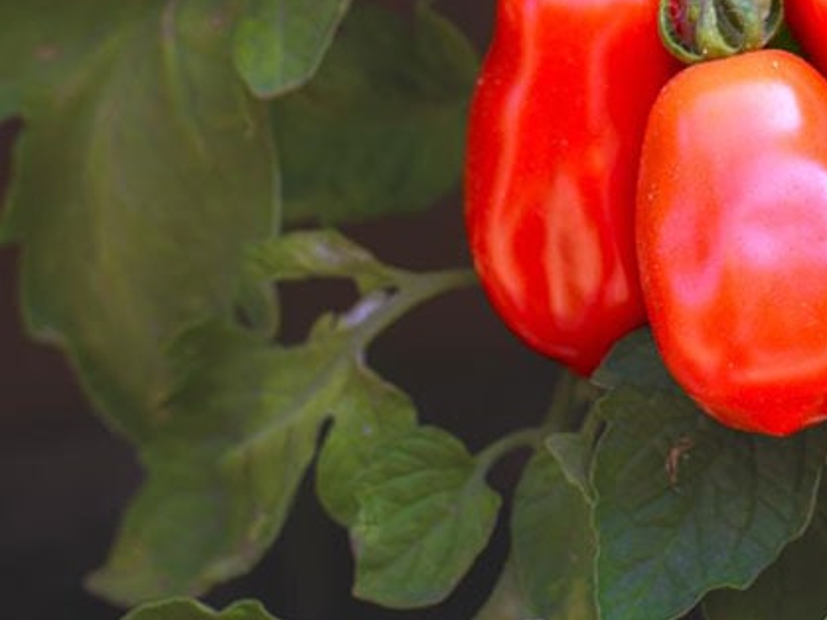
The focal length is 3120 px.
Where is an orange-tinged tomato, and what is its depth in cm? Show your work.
Pixel: (758, 239)
Edge pixels: (743, 54), (778, 433)
Apparent size = sqrt((778 - 743)**2 + (433 - 54)**2) = 381 px
True size ~ 6.3 cm
Distance from the camera = focal length * true size / apparent size = 3120 * 6.3 / 381 = 51.6 cm
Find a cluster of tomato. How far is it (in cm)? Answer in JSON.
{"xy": [774, 147], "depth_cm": 51.5}
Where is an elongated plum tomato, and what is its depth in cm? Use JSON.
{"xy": [565, 143], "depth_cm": 55.1}
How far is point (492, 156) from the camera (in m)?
0.56
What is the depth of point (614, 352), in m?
0.55
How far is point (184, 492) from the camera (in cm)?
64.3
